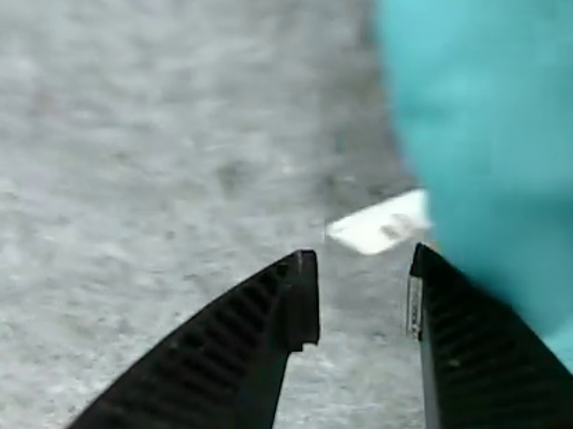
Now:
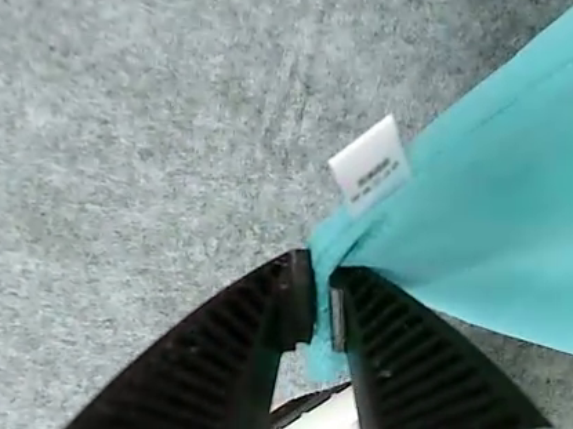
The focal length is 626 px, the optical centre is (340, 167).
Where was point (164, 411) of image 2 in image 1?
on the gripper
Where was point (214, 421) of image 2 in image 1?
on the gripper
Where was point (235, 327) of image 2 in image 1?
on the gripper
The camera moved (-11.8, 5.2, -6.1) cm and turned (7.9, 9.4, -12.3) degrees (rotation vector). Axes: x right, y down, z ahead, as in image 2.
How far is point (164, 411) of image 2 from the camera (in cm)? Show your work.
Match in image 1: it moves with the camera, so can't triangulate
Estimated depth ~ 8.7 cm
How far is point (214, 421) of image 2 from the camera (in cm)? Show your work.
Match in image 1: it moves with the camera, so can't triangulate
Estimated depth ~ 8.6 cm
